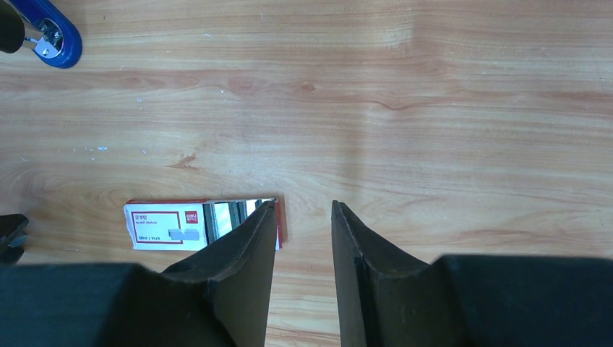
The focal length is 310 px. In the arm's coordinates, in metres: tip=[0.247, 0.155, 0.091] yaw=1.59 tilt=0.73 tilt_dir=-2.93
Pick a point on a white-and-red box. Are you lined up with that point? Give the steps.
White-and-red box: at (167, 223)
Spot straight below the gripper: (322, 178)
Error right in the image ≈ -0.120 m
Error up in the image ≈ -0.037 m
Image right, in the arm's axes = (cos(yaw), sin(yaw)) = (cos(1.59), sin(1.59)) = (-0.019, 1.000)
Image up, in the arm's axes = (-sin(yaw), cos(yaw)) = (-1.000, -0.019)
Move = error right × image right + error up × image up = -0.120 × (-0.019, 1.000) + (-0.037) × (-1.000, -0.019) = (0.039, -0.119) m
New position = tip + move = (0.247, 0.155) + (0.039, -0.119) = (0.286, 0.036) m
Length of the move = √(0.039² + (-0.119)²) = 0.125 m
Lined up (within 0.02 m)? 0.125 ≥ 0.02, so no
